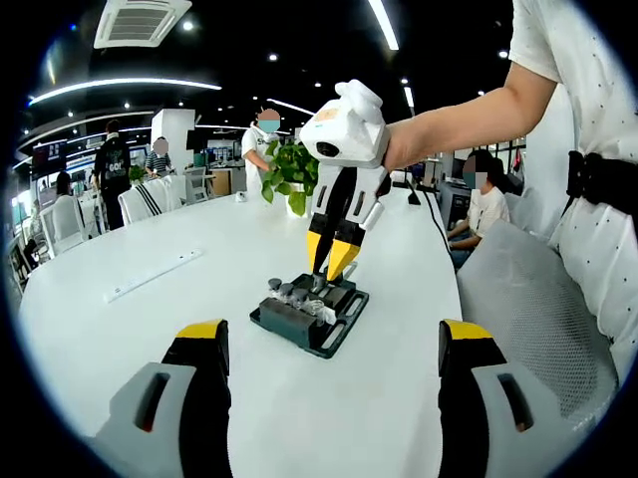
Prompt: i need the depth for the surface at (256, 358)
[1] 0.23 m
[2] 0.12 m
Response: [1]

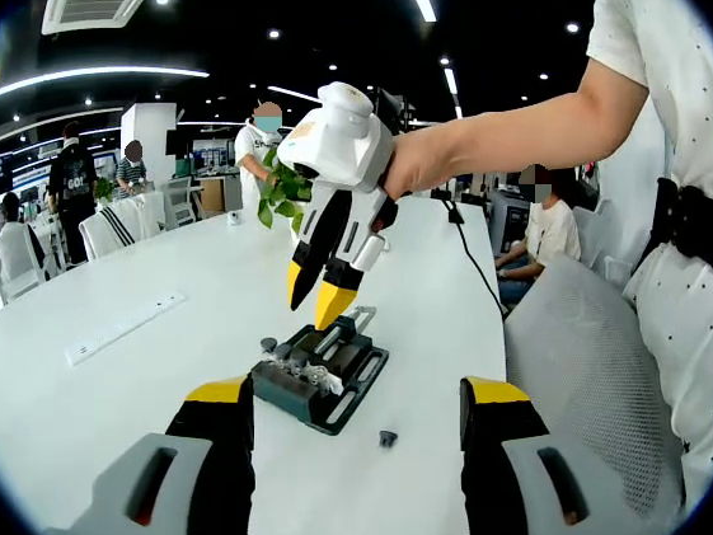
Prompt: i need the depth for the surface at (425, 153)
[1] 0.06 m
[2] 0.19 m
[3] 0.04 m
[4] 0.11 m
Response: [2]

